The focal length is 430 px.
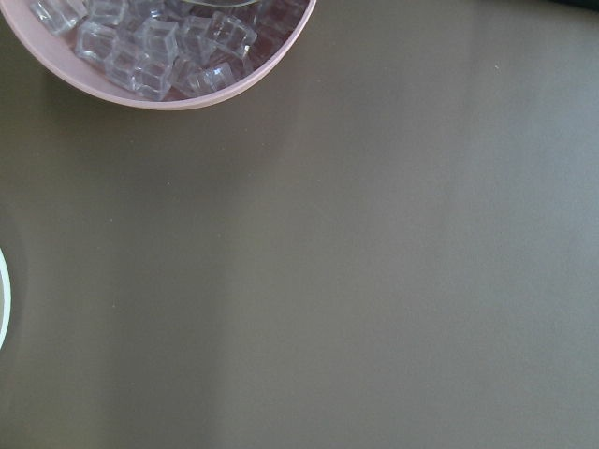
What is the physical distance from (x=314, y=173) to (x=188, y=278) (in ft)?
0.436

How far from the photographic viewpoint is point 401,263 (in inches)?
14.04

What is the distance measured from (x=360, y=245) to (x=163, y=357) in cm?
18.4

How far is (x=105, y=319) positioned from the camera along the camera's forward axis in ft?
1.138

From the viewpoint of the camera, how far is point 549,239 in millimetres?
362

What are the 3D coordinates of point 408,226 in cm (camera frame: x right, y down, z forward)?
(8.9, 0.3, 35.6)

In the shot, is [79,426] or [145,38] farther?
[79,426]

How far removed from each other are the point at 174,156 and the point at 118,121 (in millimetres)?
52

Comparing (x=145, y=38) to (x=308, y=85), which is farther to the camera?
(x=308, y=85)

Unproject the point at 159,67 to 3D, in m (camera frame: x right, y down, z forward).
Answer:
(-0.098, -0.108, 0.302)

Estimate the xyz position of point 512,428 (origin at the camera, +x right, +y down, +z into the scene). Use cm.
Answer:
(17.8, 17.3, 36.3)

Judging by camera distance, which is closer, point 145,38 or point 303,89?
point 145,38

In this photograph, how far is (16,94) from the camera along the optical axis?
341mm

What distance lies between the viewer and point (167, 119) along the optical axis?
346mm

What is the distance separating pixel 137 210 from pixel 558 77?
36.3cm

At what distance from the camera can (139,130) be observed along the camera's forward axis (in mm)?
346

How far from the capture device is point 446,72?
355mm

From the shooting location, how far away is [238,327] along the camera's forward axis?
35.2cm

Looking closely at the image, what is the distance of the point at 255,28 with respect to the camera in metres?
0.291

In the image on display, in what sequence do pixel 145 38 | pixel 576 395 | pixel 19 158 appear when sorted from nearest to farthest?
pixel 145 38 → pixel 19 158 → pixel 576 395

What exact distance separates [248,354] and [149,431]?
0.101m

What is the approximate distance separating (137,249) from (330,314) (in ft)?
0.542

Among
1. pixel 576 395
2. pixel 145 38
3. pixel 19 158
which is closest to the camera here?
pixel 145 38
